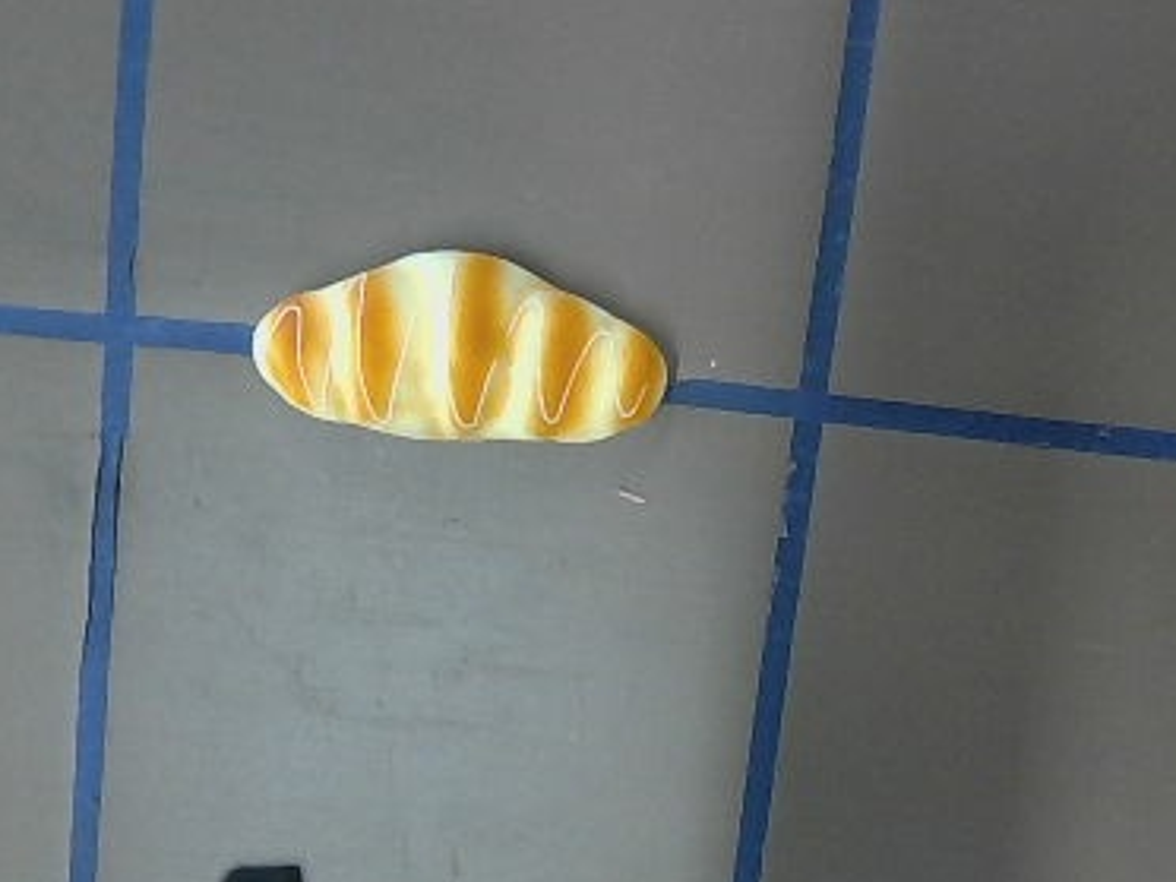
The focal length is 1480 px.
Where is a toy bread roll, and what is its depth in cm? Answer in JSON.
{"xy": [447, 339], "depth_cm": 46.3}
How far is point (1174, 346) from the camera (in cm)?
49.2
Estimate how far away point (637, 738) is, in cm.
51.8
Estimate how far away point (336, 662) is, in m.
0.517
